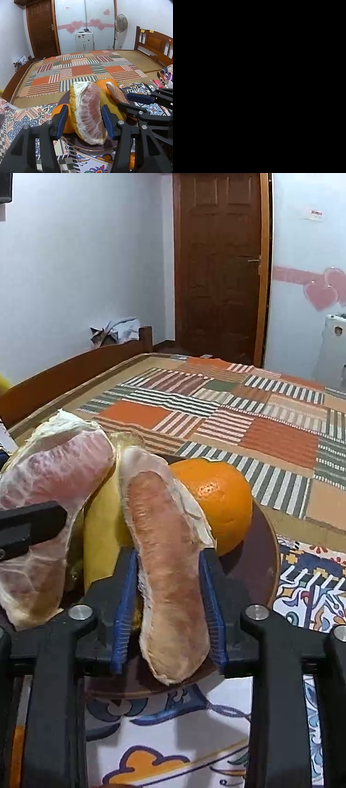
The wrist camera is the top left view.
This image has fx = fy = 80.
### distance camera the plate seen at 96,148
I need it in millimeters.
Approximately 116 mm.

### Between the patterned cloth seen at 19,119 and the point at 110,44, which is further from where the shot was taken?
The point at 110,44 is farther.

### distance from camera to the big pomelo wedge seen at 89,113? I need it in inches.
Close to 4.7 in.

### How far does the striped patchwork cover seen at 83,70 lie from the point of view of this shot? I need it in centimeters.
It's 72.8 cm away.

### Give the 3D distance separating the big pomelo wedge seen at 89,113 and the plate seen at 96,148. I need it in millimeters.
Best guess: 71 mm.

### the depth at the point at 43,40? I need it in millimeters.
About 1938 mm.

